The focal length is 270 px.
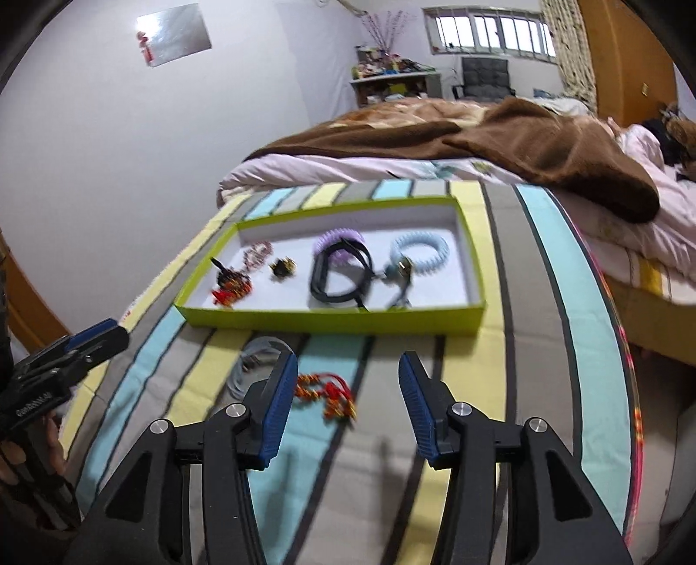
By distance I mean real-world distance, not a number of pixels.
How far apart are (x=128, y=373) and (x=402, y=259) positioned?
321mm

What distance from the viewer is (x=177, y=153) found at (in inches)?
39.96

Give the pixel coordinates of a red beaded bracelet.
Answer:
(326, 393)

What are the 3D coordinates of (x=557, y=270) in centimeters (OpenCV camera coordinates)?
(19.5, -1.9, 19.0)

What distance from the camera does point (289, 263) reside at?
0.859ft

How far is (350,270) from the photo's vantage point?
25.3cm

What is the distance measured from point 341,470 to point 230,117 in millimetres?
1647

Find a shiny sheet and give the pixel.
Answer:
(173, 33)

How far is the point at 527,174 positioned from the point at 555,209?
20.4cm

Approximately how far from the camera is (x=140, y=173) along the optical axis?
34.86 inches

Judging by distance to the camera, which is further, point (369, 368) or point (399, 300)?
point (399, 300)

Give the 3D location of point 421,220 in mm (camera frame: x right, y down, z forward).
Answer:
(82, -77, 275)

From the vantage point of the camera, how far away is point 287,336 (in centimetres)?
21.5

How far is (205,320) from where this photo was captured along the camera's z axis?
0.762 ft

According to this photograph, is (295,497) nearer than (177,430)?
No

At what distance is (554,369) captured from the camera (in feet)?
0.446

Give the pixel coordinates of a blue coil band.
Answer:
(420, 254)

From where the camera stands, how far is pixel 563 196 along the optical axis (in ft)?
1.150

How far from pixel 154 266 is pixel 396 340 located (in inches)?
53.73

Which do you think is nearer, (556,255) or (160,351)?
(556,255)
